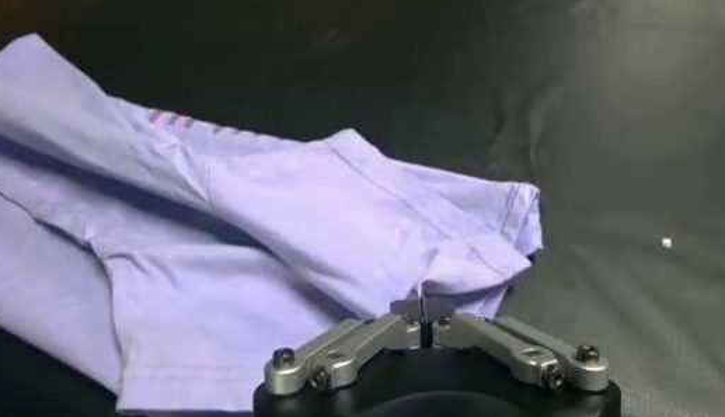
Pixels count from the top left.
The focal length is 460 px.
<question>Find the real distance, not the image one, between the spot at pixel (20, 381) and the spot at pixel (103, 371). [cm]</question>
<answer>4.4 centimetres</answer>
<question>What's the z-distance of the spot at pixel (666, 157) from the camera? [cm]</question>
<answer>30.1 centimetres</answer>
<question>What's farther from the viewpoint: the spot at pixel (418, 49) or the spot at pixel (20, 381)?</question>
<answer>the spot at pixel (418, 49)</answer>
